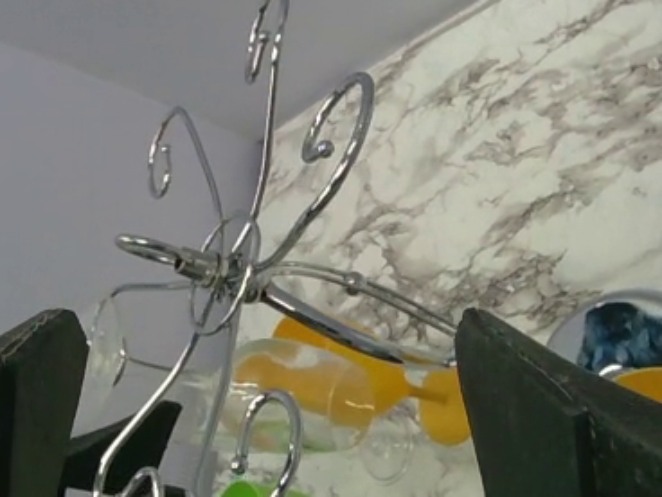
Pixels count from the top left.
What is the distance between the camera and the spot at x=625, y=469? No need to be exact.
=> 3in
What is the distance between the camera and the spot at x=290, y=189? No need to be exact.
=> 37in
What is the distance between the camera and the spot at x=500, y=370? No need to be exact.
=> 5in
